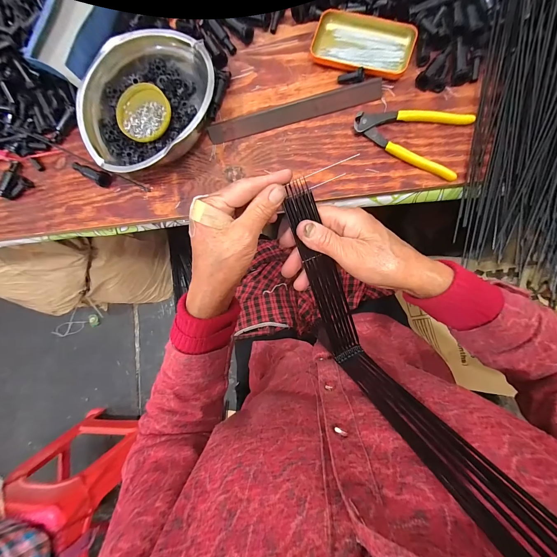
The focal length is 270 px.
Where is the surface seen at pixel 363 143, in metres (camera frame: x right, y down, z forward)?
(0.130, -0.205, 0.407)

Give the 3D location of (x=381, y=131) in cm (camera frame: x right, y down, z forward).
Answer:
(15.4, -22.0, 40.0)

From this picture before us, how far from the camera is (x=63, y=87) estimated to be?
449 millimetres

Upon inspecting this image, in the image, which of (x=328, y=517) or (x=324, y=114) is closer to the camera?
(x=328, y=517)

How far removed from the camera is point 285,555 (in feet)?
0.462

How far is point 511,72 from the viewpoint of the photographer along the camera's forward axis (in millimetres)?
373

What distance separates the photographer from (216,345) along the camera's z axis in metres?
0.287

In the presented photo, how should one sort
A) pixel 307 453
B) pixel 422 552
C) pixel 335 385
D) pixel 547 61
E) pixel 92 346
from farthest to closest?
pixel 92 346
pixel 547 61
pixel 335 385
pixel 307 453
pixel 422 552

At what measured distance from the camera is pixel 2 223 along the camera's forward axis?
18.86 inches

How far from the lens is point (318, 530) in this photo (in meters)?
0.144

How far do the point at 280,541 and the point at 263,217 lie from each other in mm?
225

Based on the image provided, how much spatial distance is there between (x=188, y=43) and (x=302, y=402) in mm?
514

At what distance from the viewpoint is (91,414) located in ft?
4.034

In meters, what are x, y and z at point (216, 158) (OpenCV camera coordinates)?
(-0.099, -0.194, 0.431)

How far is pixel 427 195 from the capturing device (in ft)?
1.364

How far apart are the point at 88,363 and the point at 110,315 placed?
0.864ft

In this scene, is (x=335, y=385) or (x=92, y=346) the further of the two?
(x=92, y=346)

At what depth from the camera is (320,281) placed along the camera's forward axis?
0.992 ft

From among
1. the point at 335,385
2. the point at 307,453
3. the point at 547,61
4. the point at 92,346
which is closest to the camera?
the point at 307,453

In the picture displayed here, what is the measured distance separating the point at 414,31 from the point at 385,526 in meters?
0.572

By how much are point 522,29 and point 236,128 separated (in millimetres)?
418

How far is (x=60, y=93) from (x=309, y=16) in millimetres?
436

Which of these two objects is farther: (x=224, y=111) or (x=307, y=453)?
(x=224, y=111)
